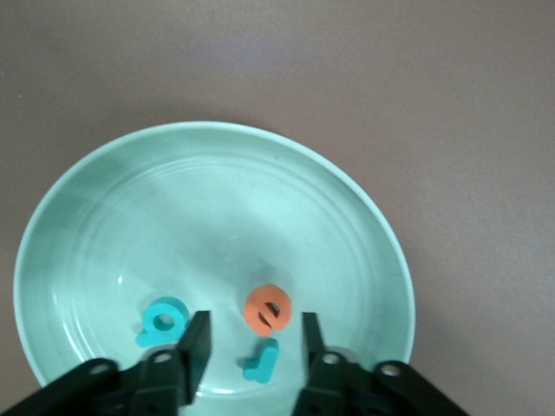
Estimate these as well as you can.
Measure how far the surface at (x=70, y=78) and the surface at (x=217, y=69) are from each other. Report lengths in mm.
75 millimeters
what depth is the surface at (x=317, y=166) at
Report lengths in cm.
14.9 centimeters
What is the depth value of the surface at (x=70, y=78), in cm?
16.8 centimeters
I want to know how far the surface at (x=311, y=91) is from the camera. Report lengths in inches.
6.5 inches
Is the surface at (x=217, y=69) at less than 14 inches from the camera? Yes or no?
Yes
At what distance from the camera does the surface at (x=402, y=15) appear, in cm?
15.5 centimeters
